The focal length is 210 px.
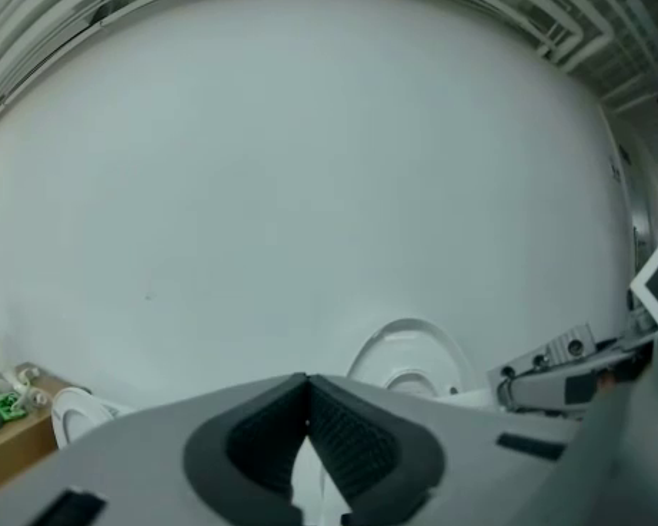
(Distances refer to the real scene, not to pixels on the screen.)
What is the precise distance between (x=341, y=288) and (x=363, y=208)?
8.96 inches

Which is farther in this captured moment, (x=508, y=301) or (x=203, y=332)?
(x=508, y=301)

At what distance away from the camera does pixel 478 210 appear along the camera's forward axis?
636 mm

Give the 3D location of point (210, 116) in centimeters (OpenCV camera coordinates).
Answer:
(-36.7, -47.5, 55.0)

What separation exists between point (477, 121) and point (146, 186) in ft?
3.895

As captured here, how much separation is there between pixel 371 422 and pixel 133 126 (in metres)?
1.002

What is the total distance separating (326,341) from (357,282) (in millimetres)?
179

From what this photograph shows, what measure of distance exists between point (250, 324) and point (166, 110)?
781 millimetres

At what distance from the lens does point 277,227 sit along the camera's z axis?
1.835 ft

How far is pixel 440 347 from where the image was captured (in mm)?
523

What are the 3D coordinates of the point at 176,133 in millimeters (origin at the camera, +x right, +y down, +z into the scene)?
(-481, -426, 535)

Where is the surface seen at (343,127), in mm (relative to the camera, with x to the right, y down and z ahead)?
(49, -411, 595)

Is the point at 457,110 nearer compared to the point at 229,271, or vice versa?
the point at 229,271

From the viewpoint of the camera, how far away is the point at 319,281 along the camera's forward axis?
56.4 cm

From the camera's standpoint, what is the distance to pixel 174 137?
1.753 ft

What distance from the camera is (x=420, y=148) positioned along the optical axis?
623mm

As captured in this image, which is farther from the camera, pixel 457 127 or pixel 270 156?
pixel 457 127

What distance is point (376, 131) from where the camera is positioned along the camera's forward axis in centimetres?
60.7

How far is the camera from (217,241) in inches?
21.25

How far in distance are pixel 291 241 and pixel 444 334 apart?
0.464 metres

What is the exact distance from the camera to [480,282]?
619 millimetres
